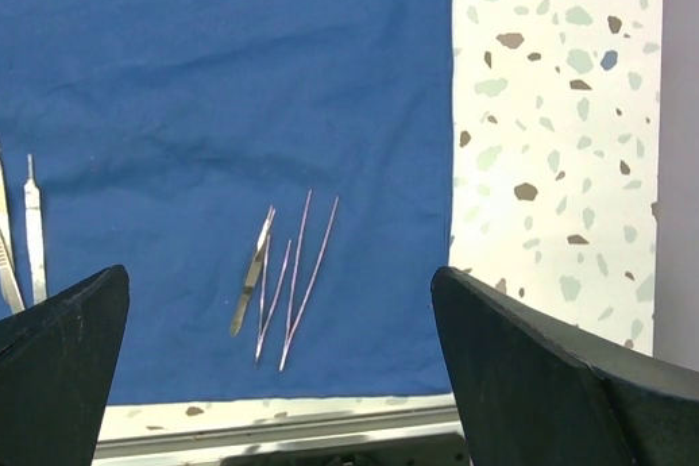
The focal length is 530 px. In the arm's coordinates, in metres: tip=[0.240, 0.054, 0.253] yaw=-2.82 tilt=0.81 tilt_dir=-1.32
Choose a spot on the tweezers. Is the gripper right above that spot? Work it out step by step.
Tweezers: pixel (257, 258)
Where the gripper would land: (258, 218)
Offset right in the image ≈ -0.001 m
Offset up in the image ≈ -0.029 m
Image right, in the arm's axes = (cos(yaw), sin(yaw)) = (cos(-2.82), sin(-2.82)) = (-0.949, -0.316)
Image up, in the arm's axes = (-sin(yaw), cos(yaw)) = (0.316, -0.949)
Move = offset right × image right + offset up × image up = -0.001 × (-0.949, -0.316) + (-0.029) × (0.316, -0.949) = (-0.008, 0.028) m
New position = tip + move = (0.240, 0.054) + (-0.008, 0.028) = (0.232, 0.082) m
Distance to move = √((-0.008)² + 0.028²) = 0.029 m
Lined up (within 0.02 m)? 0.029 ≥ 0.02, so no
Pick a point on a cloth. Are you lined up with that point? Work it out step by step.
Cloth: pixel (200, 53)
Where the gripper would land: (258, 218)
Offset right in the image ≈ -0.040 m
Offset up in the image ≈ 0.114 m
Image right, in the arm's axes = (cos(yaw), sin(yaw)) = (cos(-2.82), sin(-2.82)) = (-0.949, -0.316)
Image up, in the arm's axes = (-sin(yaw), cos(yaw)) = (0.316, -0.949)
Move = offset right × image right + offset up × image up = -0.040 × (-0.949, -0.316) + 0.114 × (0.316, -0.949) = (0.074, -0.096) m
New position = tip + move = (0.240, 0.054) + (0.074, -0.096) = (0.314, -0.042) m
Distance to move = √(0.074² + (-0.096)²) = 0.121 m
Lined up (within 0.02 m)? 0.121 ≥ 0.02, so no
